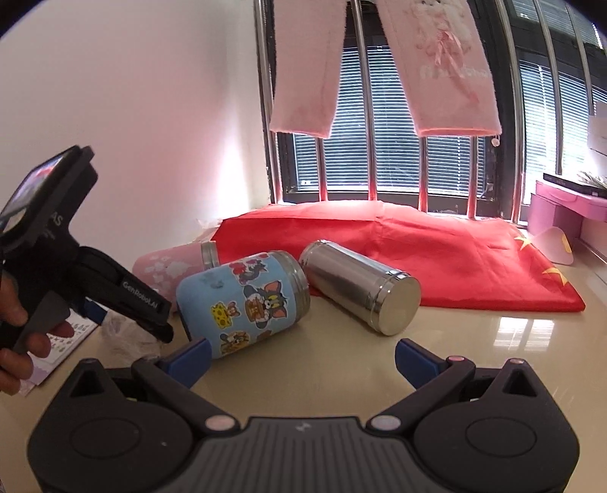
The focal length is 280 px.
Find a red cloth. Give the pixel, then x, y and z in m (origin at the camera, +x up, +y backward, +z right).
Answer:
(398, 247), at (0.045, -0.435, 0.151)

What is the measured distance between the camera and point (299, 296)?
0.871ft

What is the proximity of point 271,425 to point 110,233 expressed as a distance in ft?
1.698

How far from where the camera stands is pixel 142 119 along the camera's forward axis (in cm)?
43.8

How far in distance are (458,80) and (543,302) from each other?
0.445m

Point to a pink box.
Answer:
(561, 209)

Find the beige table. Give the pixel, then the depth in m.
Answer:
(474, 341), 0.244 m

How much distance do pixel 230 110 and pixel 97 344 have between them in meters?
0.717

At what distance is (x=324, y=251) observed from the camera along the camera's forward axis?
334mm

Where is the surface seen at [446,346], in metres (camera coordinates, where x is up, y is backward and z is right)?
(-0.070, -0.245, 0.138)

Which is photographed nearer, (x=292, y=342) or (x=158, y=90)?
(x=292, y=342)

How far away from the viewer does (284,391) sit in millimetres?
218

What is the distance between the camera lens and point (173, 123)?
1.723 feet

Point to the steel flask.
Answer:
[360,288]

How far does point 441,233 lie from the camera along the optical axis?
1.478 feet

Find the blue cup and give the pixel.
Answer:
(242, 299)

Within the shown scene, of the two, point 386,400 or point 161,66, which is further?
point 161,66

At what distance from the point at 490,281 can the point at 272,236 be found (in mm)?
367

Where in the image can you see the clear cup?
(128,330)

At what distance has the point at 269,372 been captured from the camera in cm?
24.0

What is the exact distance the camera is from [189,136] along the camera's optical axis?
58.3 centimetres

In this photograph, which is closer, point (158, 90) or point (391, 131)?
point (158, 90)

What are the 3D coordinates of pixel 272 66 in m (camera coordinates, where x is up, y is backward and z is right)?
(0.563, -0.609, -0.086)
